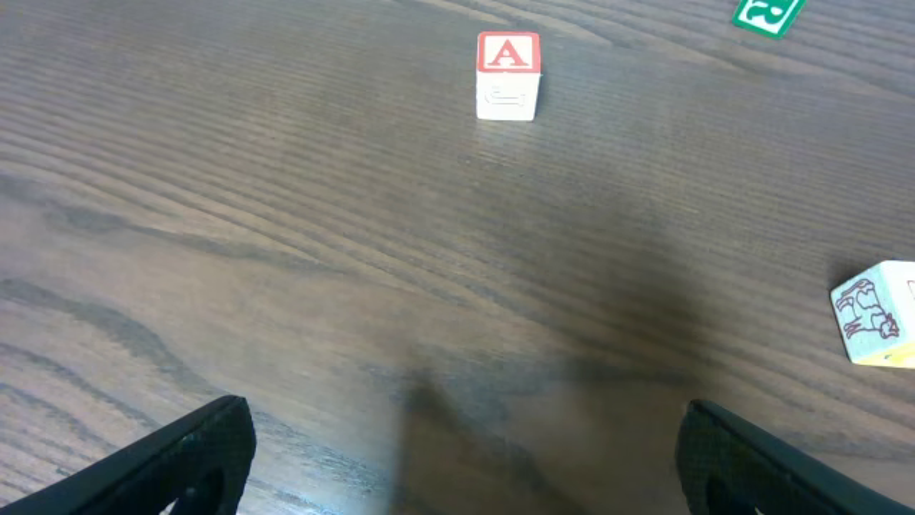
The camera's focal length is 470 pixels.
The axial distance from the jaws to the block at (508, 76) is 16.1 centimeters.
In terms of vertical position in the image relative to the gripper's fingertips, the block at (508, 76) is further up.
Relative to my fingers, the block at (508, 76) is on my right.
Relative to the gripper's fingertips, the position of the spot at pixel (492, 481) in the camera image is lower.
